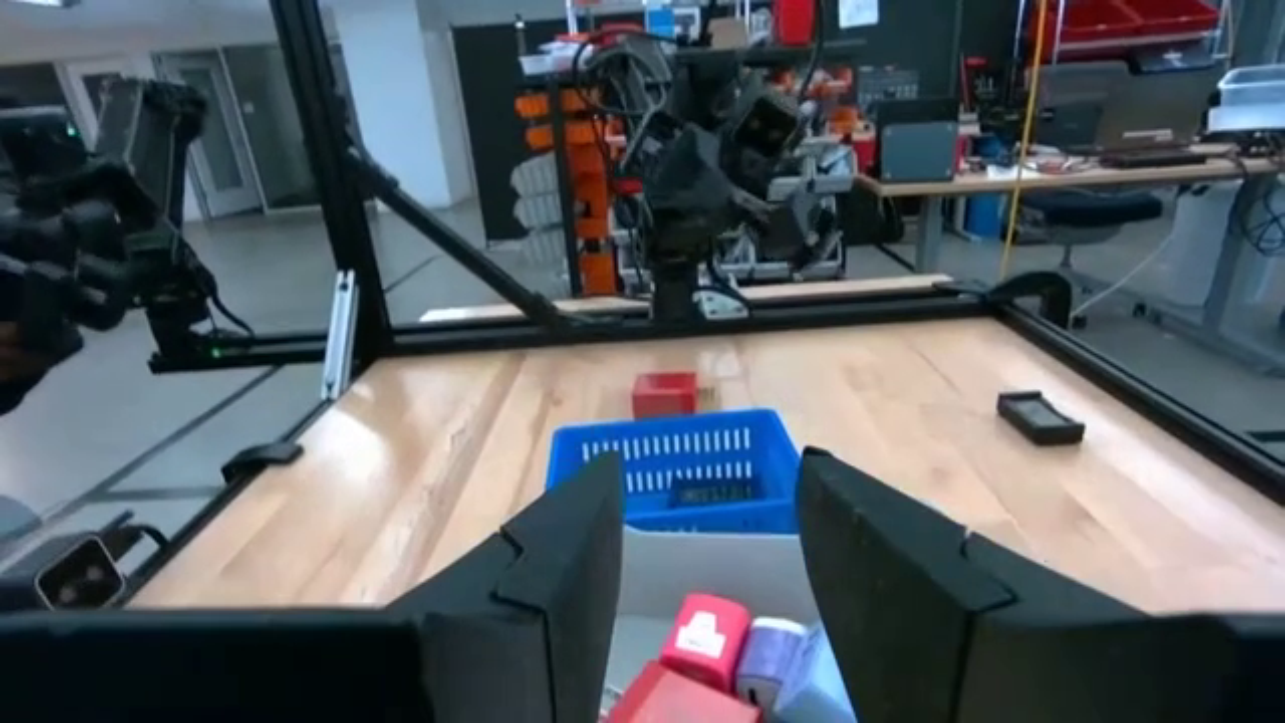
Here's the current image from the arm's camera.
### how far apart the blue basket @ <707, 460> and the red charger block @ <711, 623>
In millimeters, please. Answer in JSON.
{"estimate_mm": 154}

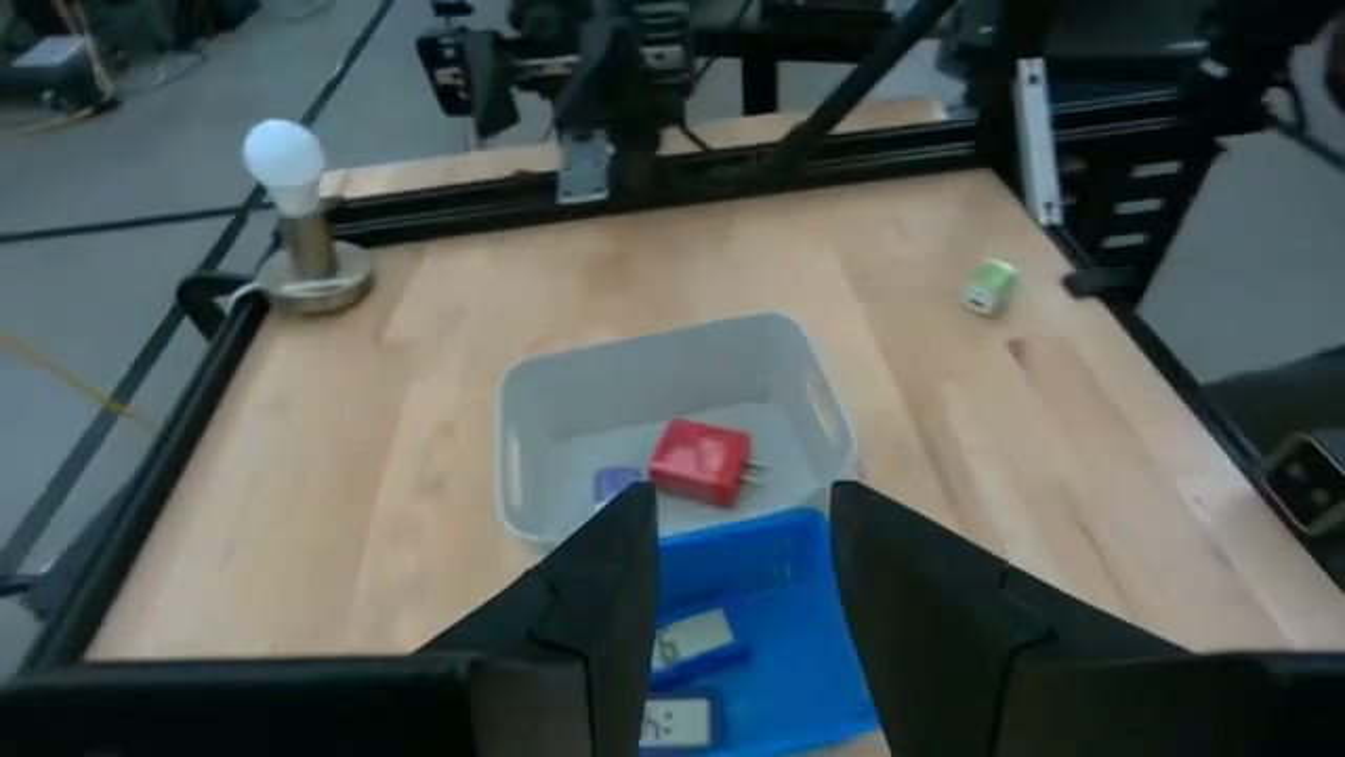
### how far apart the red block @ <702, 453> and the blue tray @ <749, 566>
In millimeters, please. Answer in JSON.
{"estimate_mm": 83}

